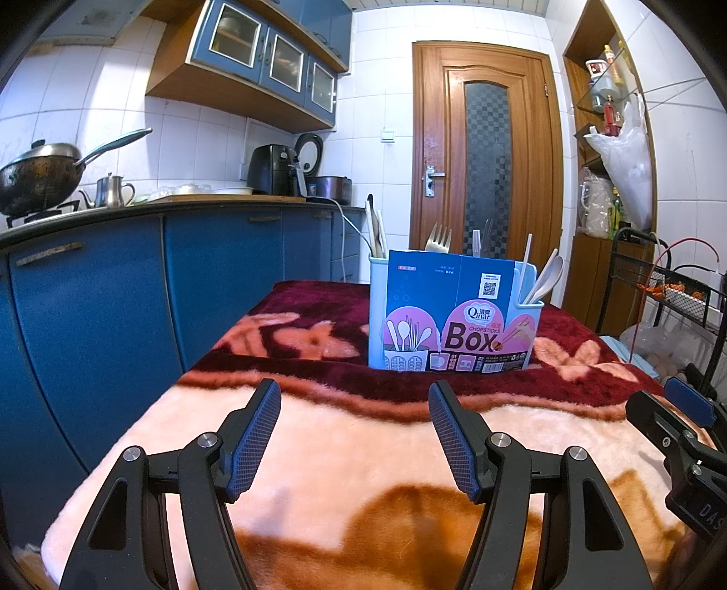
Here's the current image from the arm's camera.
closest to cam between the wooden door located at x=486, y=159 and the plush blanket located at x=346, y=454?

The plush blanket

So how far is the plush blanket located at x=346, y=454 from the wooden door located at x=486, y=159? Roughly is fine.

Approximately 157 cm

Could you check which is nearer to the camera, the surface at x=435, y=100 or the light-blue utensil holder located at x=455, y=313?

The light-blue utensil holder located at x=455, y=313

Work out whether the surface at x=384, y=123 or the surface at x=248, y=506 is the more distant one.

The surface at x=384, y=123

How far from the camera would you say the surface at x=577, y=303 is? Roughly is fine.

Approximately 100 cm

Tell me the distance from the camera to the surface at x=571, y=308. Roughly is fine.

Approximately 106 cm

Camera-to-surface at x=509, y=125 range? Roughly is fine.

Approximately 112 cm

Tell me the distance from the viewpoint to the surface at x=565, y=176. Roughly is fine.

Approximately 109 cm

